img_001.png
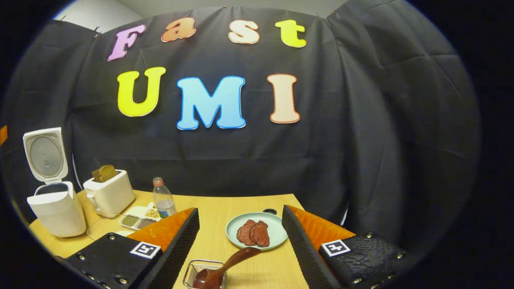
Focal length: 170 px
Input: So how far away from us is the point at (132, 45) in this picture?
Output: 0.608 m
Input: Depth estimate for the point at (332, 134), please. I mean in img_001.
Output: 0.812 m
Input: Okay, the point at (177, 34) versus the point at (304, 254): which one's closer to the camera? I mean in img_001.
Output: the point at (304, 254)
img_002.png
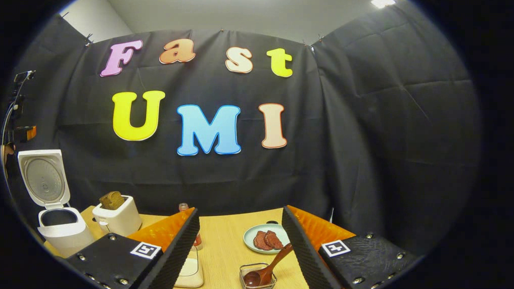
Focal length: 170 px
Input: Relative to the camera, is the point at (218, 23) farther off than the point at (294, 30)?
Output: no
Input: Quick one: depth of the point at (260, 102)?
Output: 0.945 m
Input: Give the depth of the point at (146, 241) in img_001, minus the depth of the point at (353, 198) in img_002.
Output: -0.719 m
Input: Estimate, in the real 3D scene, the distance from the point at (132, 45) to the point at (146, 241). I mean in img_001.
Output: 1.187 m
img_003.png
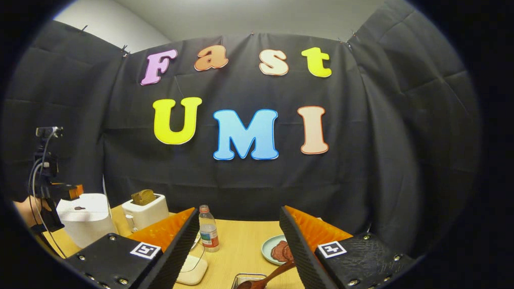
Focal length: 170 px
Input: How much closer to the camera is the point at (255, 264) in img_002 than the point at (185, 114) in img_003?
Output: 0.484 m
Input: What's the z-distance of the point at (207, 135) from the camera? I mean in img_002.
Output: 0.830 m
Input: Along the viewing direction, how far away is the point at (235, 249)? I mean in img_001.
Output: 0.362 m
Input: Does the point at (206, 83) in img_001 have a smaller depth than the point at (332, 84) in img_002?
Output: yes
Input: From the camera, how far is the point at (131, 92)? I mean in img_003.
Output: 0.849 m
